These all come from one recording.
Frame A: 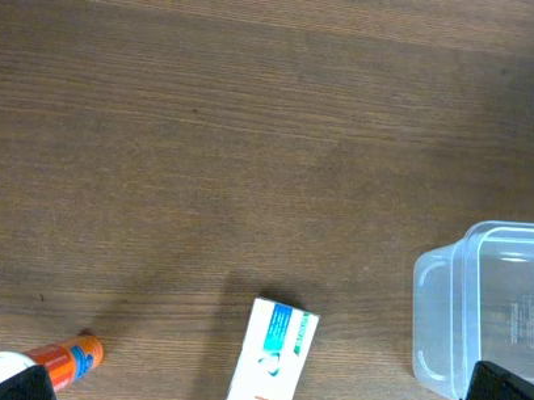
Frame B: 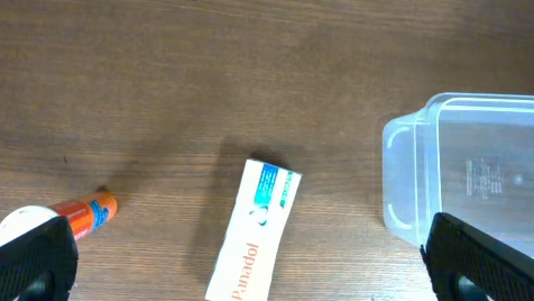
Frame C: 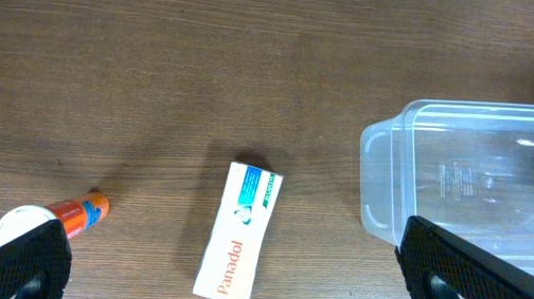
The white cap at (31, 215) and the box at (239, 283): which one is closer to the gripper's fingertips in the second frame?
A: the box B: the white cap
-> B
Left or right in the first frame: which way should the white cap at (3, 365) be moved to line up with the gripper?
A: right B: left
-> A
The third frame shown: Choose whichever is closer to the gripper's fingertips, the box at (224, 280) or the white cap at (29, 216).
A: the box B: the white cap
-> B
